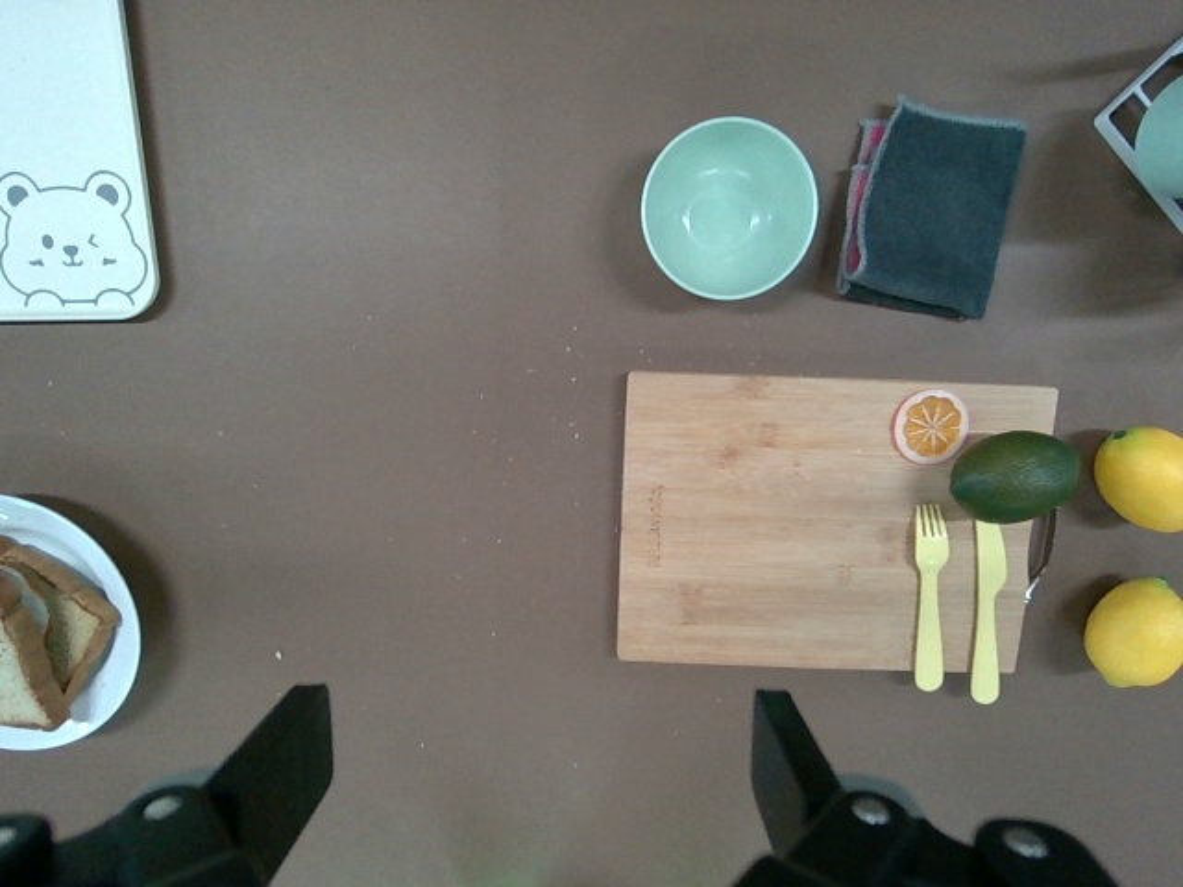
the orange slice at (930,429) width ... 5.7 centimeters
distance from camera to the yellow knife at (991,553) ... 55.8 centimeters
